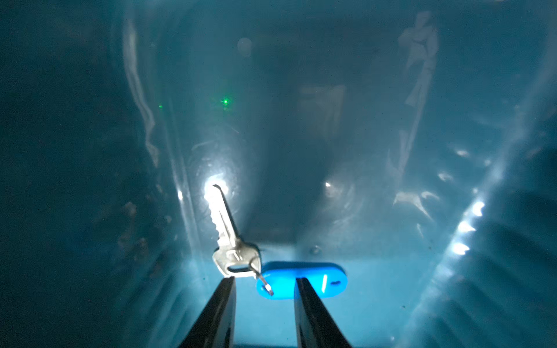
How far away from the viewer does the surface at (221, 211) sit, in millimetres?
90 mm

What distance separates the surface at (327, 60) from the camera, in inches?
2.4 in

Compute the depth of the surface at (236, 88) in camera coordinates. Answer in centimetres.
6.7 cm

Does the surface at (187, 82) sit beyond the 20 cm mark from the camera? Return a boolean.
false

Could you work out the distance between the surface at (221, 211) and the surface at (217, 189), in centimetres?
1.1 cm

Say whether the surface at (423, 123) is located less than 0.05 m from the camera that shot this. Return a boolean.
false

